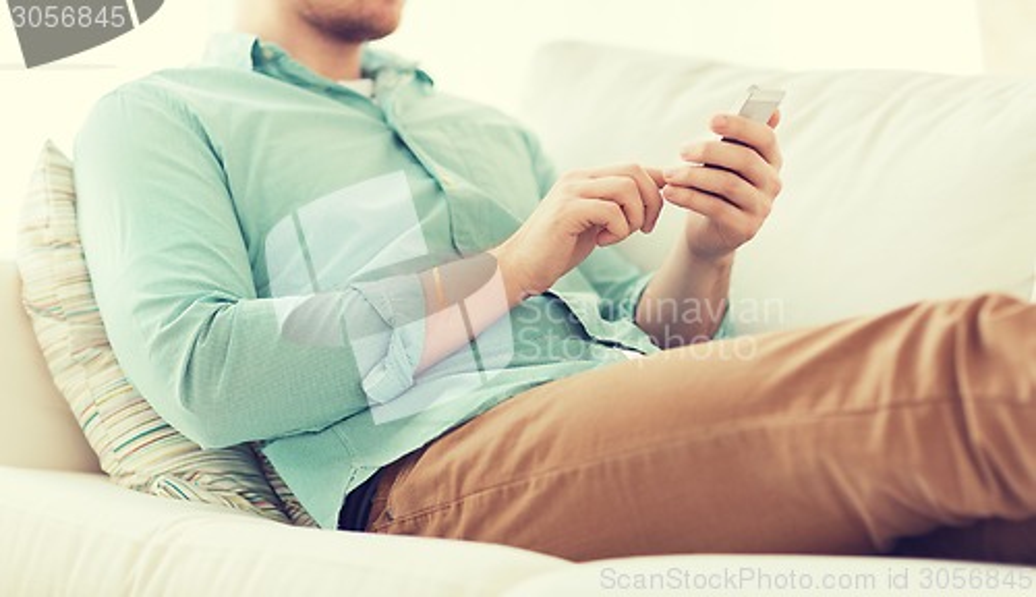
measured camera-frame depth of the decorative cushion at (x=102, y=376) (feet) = 5.9
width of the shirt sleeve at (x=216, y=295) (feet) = 0.5
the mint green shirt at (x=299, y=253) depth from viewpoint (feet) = 6.0
